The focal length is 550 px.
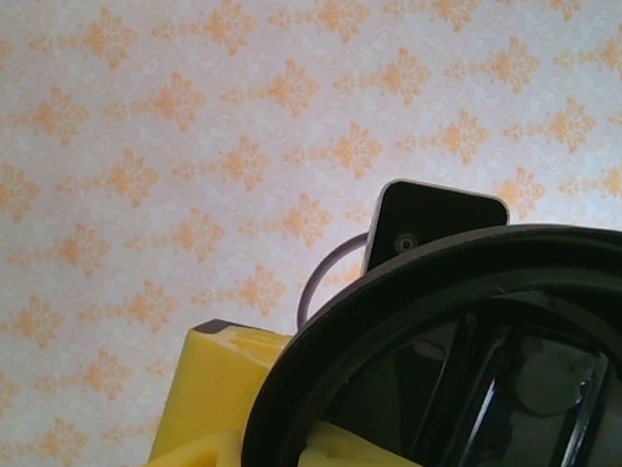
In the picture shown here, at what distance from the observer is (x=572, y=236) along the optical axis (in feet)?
0.248

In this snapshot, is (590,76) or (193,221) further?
(590,76)

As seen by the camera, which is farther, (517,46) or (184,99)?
(517,46)

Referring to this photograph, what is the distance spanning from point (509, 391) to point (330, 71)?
532mm

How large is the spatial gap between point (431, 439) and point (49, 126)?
0.552 m

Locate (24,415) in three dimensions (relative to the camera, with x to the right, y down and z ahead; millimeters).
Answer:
(-318, 202, 574)

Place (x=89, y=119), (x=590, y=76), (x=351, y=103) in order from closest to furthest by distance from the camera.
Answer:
(x=89, y=119), (x=351, y=103), (x=590, y=76)

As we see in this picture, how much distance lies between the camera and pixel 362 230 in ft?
2.019

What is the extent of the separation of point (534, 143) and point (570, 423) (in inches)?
23.35

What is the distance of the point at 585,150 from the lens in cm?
64.6

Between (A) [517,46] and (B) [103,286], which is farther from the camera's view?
(A) [517,46]

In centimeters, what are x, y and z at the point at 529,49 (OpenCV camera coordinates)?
(23.8, -20.1, 61.9)

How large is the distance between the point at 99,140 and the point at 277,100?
19.2 centimetres

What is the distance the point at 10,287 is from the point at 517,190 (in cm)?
57.1

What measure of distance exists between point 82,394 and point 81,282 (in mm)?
128

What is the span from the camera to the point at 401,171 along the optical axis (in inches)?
24.22

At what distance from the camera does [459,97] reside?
0.615 meters

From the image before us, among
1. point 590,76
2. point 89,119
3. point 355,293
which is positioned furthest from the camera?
point 590,76

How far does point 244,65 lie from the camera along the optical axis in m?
0.571

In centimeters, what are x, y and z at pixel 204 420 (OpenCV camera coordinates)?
(-2.2, 3.8, 10.9)

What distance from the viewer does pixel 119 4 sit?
21.29 inches

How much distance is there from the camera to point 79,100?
54.5 centimetres

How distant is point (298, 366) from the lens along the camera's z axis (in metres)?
0.078
